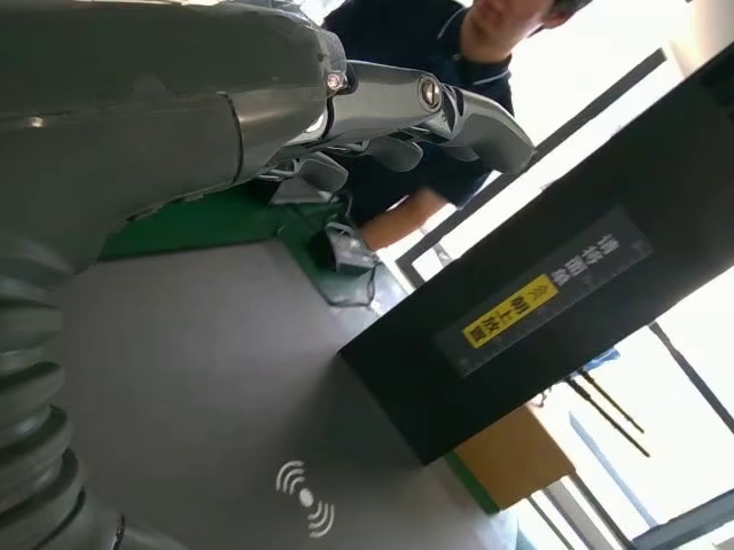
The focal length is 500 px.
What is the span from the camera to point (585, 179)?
1.360 ft

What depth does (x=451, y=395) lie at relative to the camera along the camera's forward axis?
1.587 ft

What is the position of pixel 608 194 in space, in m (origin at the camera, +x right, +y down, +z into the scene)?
(0.208, -0.070, 0.410)

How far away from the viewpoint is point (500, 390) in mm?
467

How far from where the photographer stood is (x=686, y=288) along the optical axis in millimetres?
400

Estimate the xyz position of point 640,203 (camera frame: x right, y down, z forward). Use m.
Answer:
(0.232, -0.061, 0.403)

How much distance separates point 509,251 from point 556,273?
4.6cm

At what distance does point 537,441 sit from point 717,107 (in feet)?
1.42

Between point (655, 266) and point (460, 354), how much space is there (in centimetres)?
19.1

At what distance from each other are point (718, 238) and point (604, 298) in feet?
0.33

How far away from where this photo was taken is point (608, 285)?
1.381 feet

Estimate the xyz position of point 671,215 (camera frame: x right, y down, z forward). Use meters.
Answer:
(0.256, -0.050, 0.396)

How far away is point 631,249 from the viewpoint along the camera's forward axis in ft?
1.35

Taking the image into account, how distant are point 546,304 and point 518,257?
5.0 centimetres

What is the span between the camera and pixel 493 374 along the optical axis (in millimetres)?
467

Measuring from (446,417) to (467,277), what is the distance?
143mm

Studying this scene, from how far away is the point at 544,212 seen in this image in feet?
1.41

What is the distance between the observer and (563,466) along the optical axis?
24.06 inches
